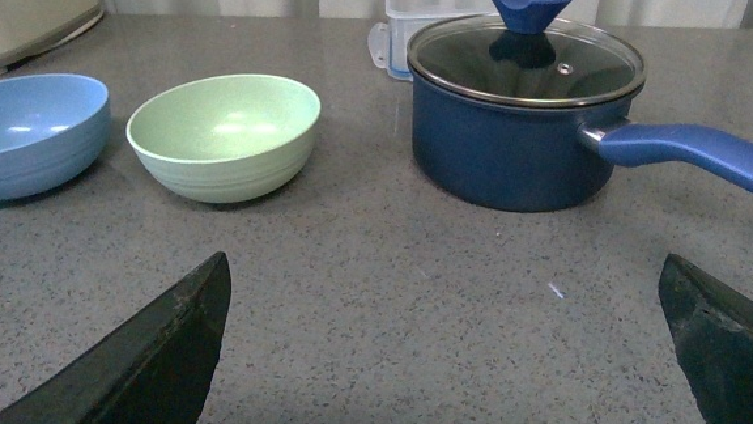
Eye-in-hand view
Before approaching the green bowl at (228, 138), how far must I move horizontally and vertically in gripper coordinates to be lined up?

You'd move 5.7 in left and 5.4 in down.

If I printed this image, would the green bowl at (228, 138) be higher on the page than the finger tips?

Yes.

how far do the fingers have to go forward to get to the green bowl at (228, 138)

Roughly 11.9 in.

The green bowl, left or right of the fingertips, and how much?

Best guess: 5.7 in left.

